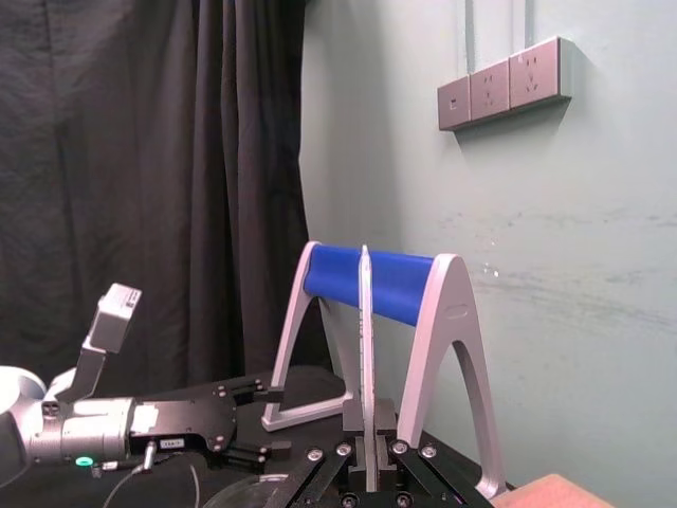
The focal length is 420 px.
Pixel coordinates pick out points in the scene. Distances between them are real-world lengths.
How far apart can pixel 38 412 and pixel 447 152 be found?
80.8 cm

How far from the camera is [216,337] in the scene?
1126 mm

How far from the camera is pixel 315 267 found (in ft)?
1.944

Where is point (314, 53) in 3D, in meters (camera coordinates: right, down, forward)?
(-0.092, -0.685, 1.370)

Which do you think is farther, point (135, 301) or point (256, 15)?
point (256, 15)

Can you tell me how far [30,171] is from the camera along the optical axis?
1.127 metres

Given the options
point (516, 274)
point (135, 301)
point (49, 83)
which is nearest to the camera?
point (135, 301)

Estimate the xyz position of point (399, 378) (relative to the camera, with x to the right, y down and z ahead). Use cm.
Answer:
(15.0, 31.2, 110.4)

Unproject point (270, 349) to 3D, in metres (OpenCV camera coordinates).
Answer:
(-0.176, 0.217, 1.015)

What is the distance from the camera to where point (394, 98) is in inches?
40.75

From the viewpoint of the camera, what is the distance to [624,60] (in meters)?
0.579

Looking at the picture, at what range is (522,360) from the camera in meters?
0.759

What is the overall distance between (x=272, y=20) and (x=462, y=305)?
101.8 cm

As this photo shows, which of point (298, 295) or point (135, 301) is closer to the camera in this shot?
point (135, 301)

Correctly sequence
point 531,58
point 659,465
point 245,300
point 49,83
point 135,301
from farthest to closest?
point 49,83 > point 245,300 > point 531,58 > point 659,465 > point 135,301

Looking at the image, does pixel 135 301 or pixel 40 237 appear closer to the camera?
pixel 135 301

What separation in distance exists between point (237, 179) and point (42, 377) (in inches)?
31.76

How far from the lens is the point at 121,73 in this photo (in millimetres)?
1150

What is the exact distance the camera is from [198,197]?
110.4 cm

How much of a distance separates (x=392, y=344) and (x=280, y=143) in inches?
24.19

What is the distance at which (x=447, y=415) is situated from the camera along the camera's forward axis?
3.128 feet

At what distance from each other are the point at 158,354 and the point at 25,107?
2.490ft

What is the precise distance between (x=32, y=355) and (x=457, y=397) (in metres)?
1.157
